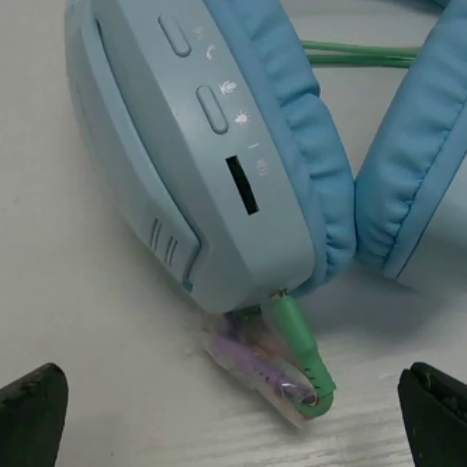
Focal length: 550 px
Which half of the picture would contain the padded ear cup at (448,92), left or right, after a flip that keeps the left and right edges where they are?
Right.
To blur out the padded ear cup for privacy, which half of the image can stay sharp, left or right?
Left.
